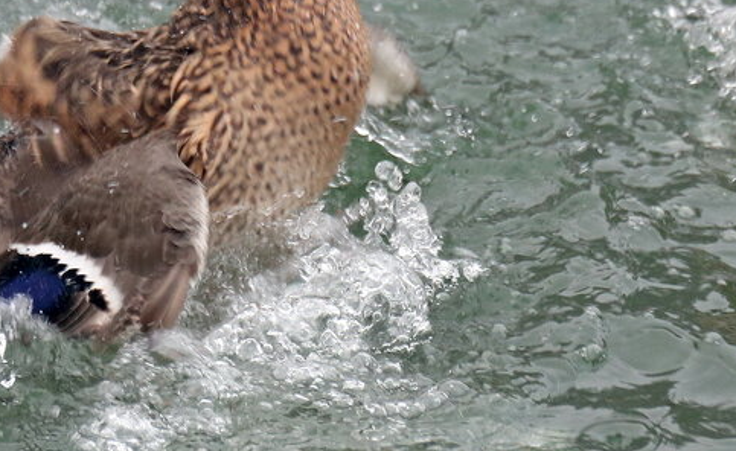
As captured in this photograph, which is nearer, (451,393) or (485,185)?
(451,393)

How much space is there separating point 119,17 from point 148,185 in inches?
124

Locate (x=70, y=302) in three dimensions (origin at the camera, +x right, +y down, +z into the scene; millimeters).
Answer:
(-744, 192, 9273)

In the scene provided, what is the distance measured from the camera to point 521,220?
1063 centimetres

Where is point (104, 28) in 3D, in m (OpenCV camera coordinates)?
(-0.87, -0.65, 12.21)

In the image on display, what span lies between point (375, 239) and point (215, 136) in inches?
31.2

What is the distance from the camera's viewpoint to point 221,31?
10.2 m

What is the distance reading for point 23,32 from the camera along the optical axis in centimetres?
1046

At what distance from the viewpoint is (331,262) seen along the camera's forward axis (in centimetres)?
1043

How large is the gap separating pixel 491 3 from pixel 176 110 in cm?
282

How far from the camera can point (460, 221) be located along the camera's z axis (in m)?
10.7

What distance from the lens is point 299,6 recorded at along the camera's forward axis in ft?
33.9

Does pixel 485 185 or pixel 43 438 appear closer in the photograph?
pixel 43 438

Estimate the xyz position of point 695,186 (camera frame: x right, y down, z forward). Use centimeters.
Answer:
(98, -12, 1095)

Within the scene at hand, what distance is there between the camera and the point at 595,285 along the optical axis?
396 inches

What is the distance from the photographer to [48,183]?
9.83 m

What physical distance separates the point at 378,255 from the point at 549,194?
0.69m

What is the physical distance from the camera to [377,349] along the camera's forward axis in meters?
9.69

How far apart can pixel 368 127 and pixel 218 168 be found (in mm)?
1754

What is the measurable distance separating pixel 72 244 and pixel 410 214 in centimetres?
158
